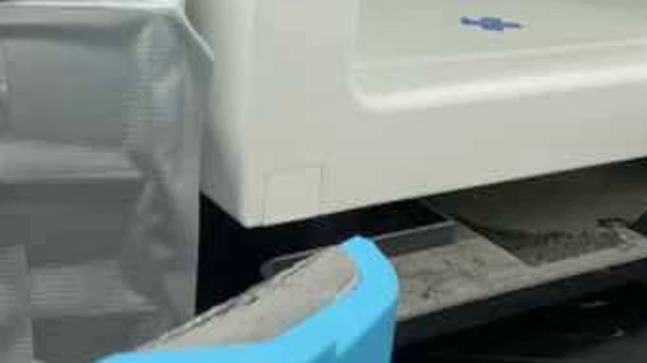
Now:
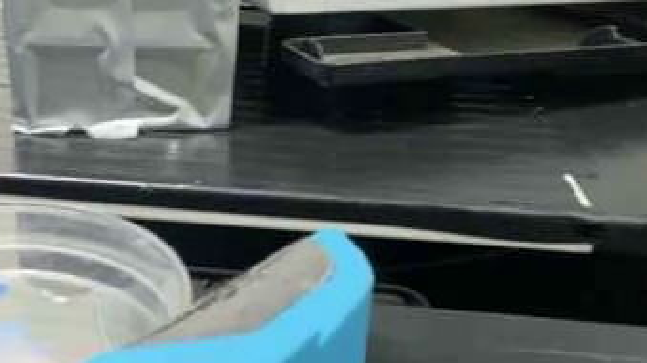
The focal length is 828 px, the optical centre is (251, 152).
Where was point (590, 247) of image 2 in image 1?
out of view
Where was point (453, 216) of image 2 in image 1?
out of view
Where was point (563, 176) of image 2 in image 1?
out of view
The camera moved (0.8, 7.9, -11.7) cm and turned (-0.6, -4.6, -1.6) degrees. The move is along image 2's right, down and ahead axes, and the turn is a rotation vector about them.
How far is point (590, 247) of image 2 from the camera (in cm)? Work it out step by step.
Same point in image 1: out of view, so can't triangulate
Estimated depth ~ 27.4 cm
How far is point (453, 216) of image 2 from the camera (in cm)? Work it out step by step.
Same point in image 1: out of view, so can't triangulate
Estimated depth ~ 27.7 cm
